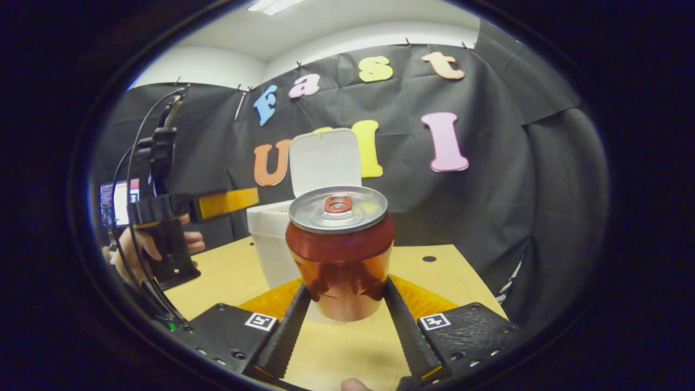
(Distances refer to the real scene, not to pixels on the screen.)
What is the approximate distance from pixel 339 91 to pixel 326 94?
0.268ft

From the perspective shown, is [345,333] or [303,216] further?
[345,333]

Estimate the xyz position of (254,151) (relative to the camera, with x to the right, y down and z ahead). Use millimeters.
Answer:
(-647, -386, 1003)

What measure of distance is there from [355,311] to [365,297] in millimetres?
22

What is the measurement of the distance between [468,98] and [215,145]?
1.600m

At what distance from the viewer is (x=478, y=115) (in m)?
0.511

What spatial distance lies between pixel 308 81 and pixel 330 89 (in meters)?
0.237

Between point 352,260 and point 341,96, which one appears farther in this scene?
point 341,96

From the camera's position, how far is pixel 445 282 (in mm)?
414

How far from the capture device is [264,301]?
0.084 metres

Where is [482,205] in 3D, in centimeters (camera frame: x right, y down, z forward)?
(56.7, 1.7, 58.2)

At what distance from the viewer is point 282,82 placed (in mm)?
926

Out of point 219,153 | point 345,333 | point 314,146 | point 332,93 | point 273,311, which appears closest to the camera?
point 273,311

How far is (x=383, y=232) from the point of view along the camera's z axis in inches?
3.29

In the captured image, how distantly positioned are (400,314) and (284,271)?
254 millimetres

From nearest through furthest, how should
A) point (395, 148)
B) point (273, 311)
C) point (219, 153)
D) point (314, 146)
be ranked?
point (273, 311) < point (314, 146) < point (395, 148) < point (219, 153)

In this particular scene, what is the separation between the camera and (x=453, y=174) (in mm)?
610

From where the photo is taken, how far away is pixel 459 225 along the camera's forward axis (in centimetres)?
64.0

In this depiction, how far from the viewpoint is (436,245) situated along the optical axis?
0.701 metres

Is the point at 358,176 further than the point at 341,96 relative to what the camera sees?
No

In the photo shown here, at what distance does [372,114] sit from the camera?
73.0cm

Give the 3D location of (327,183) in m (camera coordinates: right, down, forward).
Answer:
(-0.057, -0.052, 0.434)

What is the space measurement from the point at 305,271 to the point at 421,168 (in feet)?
2.260
